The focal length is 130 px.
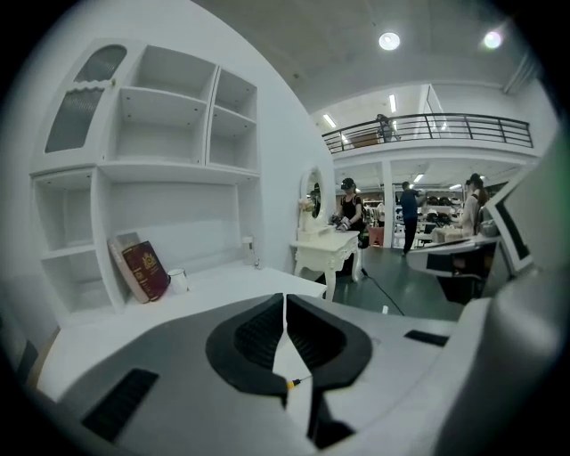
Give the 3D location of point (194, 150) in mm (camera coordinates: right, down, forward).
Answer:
(-439, -378, 528)

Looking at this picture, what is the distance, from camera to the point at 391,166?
3213 millimetres

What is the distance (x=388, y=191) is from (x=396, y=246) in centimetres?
163.8

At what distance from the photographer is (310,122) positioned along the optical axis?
5.306 feet

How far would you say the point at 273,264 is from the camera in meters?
1.15

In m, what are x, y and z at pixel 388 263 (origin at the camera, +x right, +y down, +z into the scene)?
(2.211, 0.761, 2.392)

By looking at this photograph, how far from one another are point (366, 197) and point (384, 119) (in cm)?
267.2

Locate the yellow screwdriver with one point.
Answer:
[290, 383]

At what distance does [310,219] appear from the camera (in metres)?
1.41

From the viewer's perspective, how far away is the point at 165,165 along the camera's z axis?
1.194 feet

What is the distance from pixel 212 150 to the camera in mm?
698

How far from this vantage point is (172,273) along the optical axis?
0.44 m

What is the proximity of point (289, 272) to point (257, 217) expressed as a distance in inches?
31.56

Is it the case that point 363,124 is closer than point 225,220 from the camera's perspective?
No

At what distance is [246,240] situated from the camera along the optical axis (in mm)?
751

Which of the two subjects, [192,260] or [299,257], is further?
[299,257]

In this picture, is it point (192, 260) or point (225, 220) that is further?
point (225, 220)

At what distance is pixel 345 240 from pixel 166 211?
4.803ft
